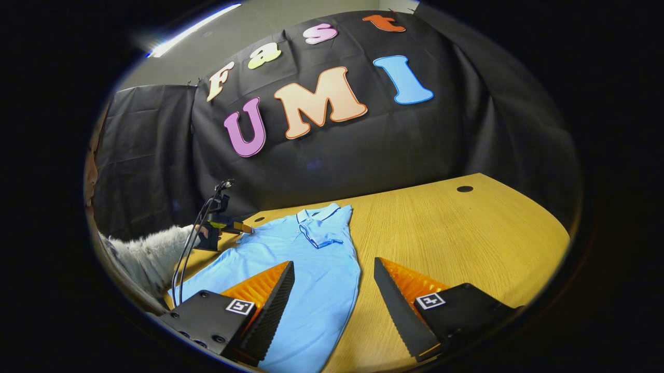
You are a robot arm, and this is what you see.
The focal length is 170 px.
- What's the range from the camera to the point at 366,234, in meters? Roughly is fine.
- 0.36 m
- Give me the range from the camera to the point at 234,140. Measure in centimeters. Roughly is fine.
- 73 cm
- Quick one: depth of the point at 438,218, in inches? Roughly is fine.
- 13 in
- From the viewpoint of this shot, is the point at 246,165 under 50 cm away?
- no
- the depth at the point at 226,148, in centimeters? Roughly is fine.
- 76 cm
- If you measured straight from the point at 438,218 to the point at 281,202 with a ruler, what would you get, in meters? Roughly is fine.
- 0.70 m
